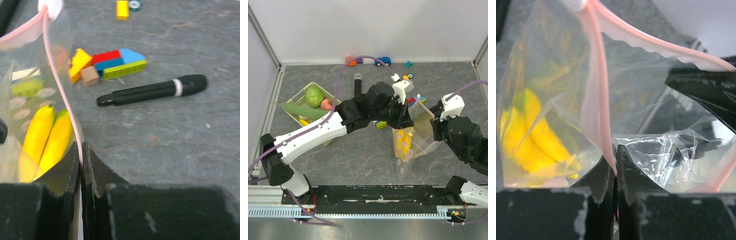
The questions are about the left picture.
> How far is the point at (x=229, y=122) from where the picture was taken? No need to be exact.
20 inches
> quick check: the point at (x=104, y=149) or the point at (x=118, y=48) closer to cam?
The point at (x=104, y=149)
> Guess how far the point at (x=166, y=61) is from the lens. No need to be exact.
21 inches
> Looking at this photo, what's the depth of the point at (x=166, y=50)? No need to be exact.
21 inches
> Would the point at (x=135, y=117) be more than 40 inches from the camera in this shot?
No
> How far is the point at (x=162, y=51) from me, looking through this camera? No need to be exact.
21 inches
